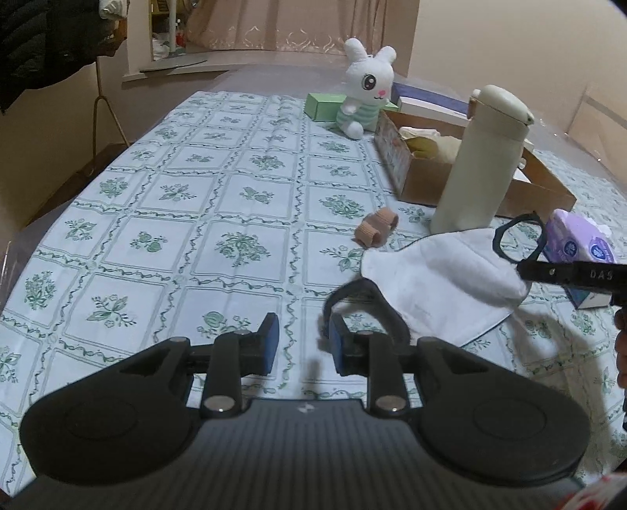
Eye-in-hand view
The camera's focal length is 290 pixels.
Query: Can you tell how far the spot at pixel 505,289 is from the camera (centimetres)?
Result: approx. 21.9 centimetres
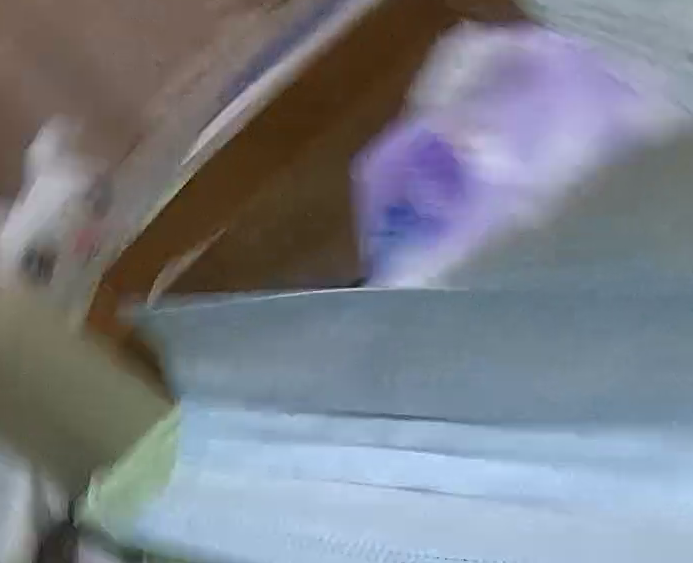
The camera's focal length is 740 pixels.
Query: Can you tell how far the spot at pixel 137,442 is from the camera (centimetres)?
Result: approx. 31.1 centimetres
